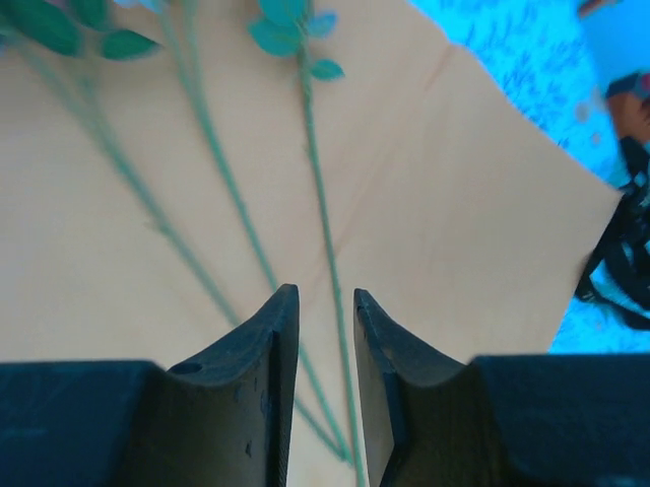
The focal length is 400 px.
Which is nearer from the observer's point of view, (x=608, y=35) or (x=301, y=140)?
(x=301, y=140)

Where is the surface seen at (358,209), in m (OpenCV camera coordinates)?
(0.034, -0.032, 0.365)

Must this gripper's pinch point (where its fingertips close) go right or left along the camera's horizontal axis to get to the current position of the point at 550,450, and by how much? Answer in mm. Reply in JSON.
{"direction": "right", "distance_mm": 16}

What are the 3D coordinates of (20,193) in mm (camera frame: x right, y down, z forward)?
(-210, -36, 276)

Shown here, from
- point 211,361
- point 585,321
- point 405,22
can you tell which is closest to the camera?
point 211,361

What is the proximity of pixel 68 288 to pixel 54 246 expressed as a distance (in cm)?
3.2

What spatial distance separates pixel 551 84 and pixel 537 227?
170mm

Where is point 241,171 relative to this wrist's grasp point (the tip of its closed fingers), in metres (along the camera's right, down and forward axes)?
(-0.067, -0.079, 0.179)

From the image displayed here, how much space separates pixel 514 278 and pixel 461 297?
73 mm

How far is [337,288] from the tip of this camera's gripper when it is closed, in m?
0.208

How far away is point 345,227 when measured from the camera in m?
0.360

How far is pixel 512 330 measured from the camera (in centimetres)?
42.4

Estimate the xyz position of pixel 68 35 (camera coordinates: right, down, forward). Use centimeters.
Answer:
(-17.9, -14.8, 27.9)

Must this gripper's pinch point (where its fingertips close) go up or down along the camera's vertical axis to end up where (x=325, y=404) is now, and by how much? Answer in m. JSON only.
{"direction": "down", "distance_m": 0.122}

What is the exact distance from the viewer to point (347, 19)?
0.367 metres

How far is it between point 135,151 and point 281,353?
0.883 ft

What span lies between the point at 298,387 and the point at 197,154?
210mm

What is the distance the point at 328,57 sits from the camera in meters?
0.359

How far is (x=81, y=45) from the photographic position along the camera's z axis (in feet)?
0.947

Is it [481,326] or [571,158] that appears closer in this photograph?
[481,326]

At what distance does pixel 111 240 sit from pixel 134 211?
0.027 meters

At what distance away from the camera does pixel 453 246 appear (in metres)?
0.401

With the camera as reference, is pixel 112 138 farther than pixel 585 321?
No

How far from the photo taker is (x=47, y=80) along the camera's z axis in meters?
0.283

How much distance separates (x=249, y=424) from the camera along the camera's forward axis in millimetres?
55

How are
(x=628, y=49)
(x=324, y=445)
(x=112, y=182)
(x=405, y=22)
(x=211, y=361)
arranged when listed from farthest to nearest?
(x=628, y=49)
(x=405, y=22)
(x=324, y=445)
(x=112, y=182)
(x=211, y=361)

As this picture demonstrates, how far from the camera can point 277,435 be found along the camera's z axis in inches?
3.21
